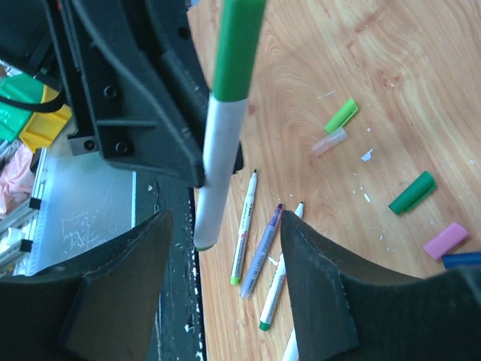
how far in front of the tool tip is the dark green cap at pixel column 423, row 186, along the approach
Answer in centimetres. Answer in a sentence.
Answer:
Along where the gripper points, the separation between its tips and the dark green cap at pixel column 423, row 186 is 6.7 cm.
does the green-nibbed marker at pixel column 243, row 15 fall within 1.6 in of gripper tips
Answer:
no
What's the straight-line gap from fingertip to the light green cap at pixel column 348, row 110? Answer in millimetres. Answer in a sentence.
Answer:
The distance separating the light green cap at pixel column 348, row 110 from the fingertips is 214 mm.
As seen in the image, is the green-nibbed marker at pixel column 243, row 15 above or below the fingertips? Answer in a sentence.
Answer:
In the image, the green-nibbed marker at pixel column 243, row 15 is above the fingertips.
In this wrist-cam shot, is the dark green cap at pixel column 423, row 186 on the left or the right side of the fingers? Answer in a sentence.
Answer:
To grasp the dark green cap at pixel column 423, row 186, the jaws have to slide right.
